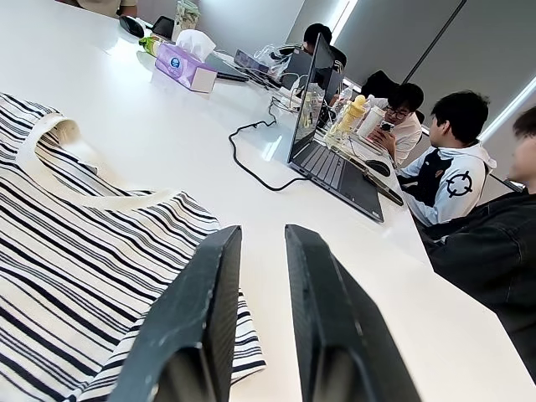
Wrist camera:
Operator: Where, right or left, would the tissue box seen at (177, 63) be in a left-right mirrored copy of the picture?
Robot: Right.
Operator: In a left-to-right scan of the image, is the T-shirt seen at (92, 250) met before or after the midpoint?
Robot: Before.
Operator: Suppose the tissue box seen at (177, 63) moved straight down the image without any sideways drift. Would it end up in the right half of the frame?
Robot: No.
